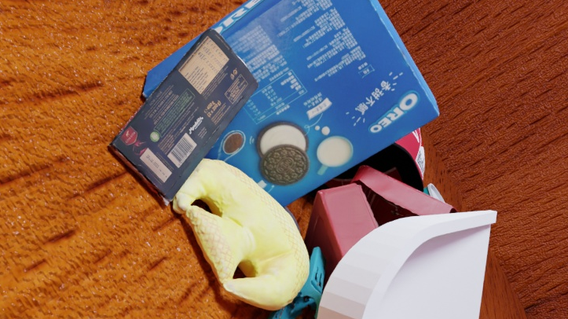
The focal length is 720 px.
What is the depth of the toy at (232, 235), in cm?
70.9
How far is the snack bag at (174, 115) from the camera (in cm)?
65.0
